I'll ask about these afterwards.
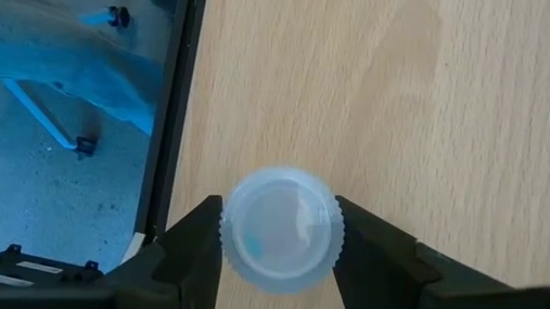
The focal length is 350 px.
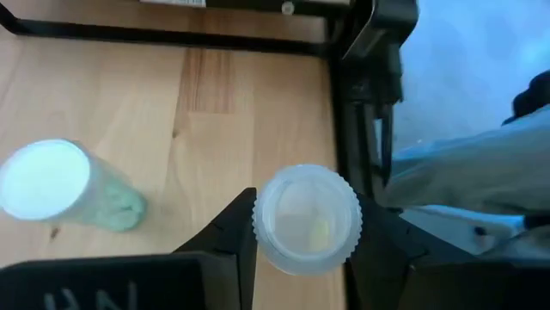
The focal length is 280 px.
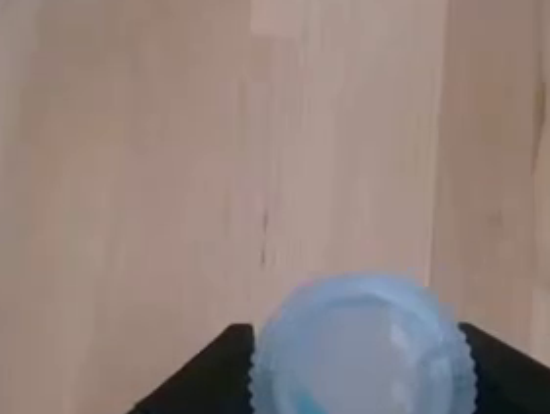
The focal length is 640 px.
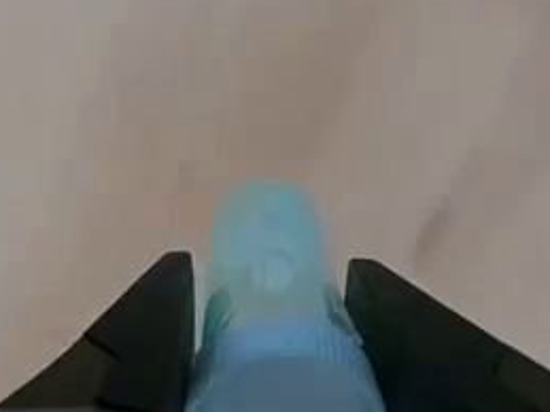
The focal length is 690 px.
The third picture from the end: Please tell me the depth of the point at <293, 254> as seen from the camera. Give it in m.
0.076 metres
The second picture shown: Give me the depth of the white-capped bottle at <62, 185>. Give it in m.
0.086 metres
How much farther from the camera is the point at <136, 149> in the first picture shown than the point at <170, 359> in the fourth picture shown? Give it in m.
0.942 metres
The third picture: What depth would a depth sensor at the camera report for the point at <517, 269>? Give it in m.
0.289 metres
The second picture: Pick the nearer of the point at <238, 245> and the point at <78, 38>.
The point at <238, 245>
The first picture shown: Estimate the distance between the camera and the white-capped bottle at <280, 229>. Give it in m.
0.088 metres
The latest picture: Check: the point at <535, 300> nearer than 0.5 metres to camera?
Yes
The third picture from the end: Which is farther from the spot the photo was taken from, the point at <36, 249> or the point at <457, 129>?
The point at <457, 129>
